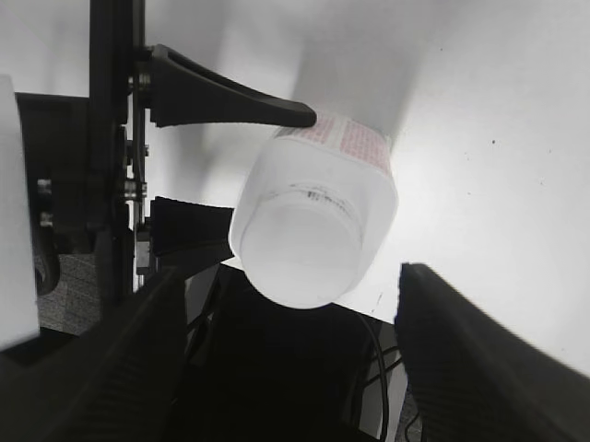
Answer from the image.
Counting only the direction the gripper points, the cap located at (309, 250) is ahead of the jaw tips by 23 millimetres.
